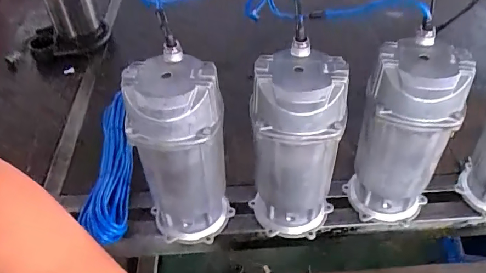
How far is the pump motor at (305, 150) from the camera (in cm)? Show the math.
Edge pixels: (300, 41), (292, 237)
True span ≈ 29.8 cm
Span in pixels = √((300 - 292)² + (237 - 41)²) = 196 px
Focal length ≈ 440 px
Depth = focal length · true span / span in pixels = 440 · 29.8 / 196 = 66.9 cm
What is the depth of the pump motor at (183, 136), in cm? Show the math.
Edge pixels: (164, 55), (184, 241)
True span ≈ 28.4 cm
Span in pixels = √((184 - 164)² + (241 - 55)²) = 187 px
Depth = focal length · true span / span in pixels = 440 · 28.4 / 187 = 66.8 cm
